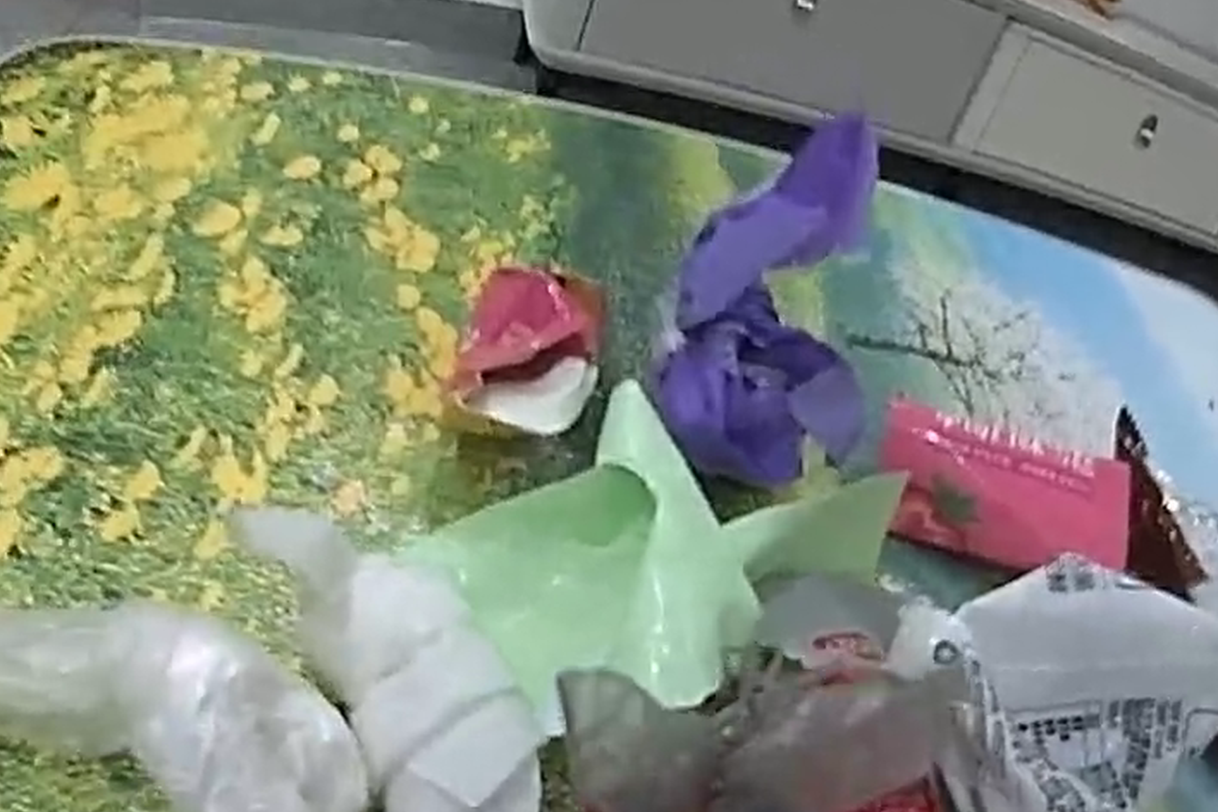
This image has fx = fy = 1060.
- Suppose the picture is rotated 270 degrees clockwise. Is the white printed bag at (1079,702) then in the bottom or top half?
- top
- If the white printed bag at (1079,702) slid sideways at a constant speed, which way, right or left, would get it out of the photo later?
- left
